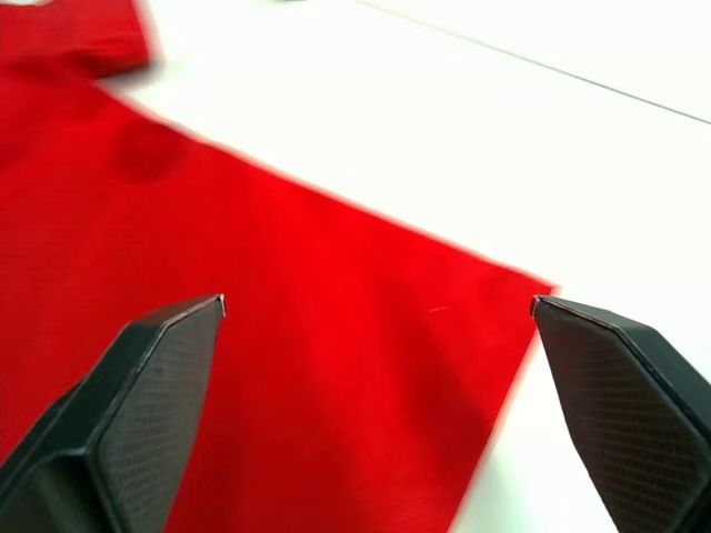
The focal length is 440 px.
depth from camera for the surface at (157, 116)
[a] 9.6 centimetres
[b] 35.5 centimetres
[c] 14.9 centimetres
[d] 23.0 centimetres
d
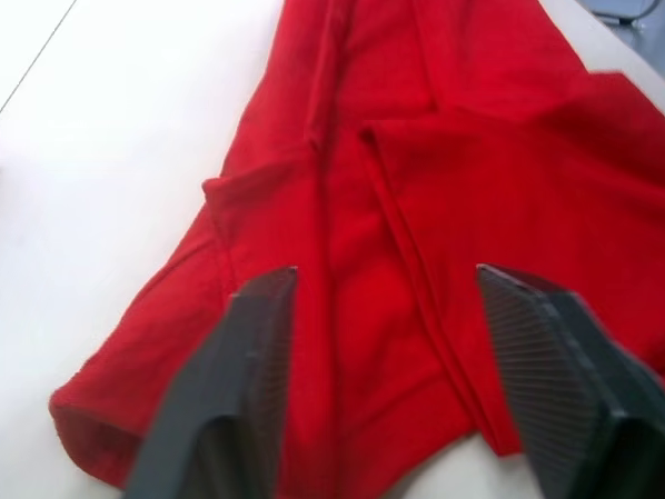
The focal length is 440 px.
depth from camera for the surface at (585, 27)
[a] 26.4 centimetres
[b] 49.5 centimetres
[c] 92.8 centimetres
a
